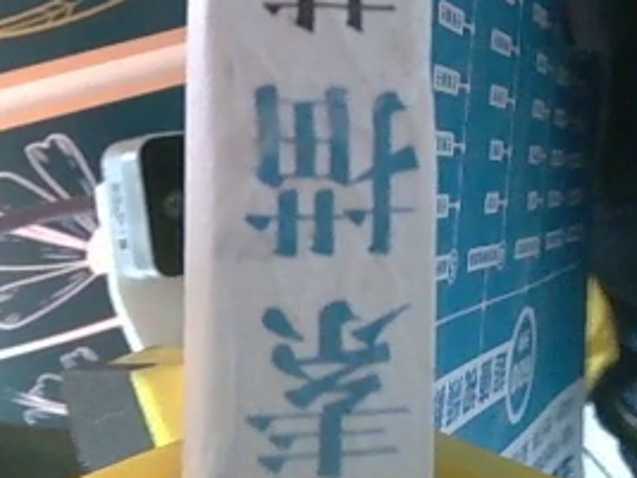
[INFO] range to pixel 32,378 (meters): 0.768
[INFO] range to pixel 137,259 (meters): 0.283
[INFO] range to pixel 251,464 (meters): 0.053
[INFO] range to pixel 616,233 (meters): 0.239
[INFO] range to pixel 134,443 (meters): 0.194
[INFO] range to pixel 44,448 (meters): 0.324
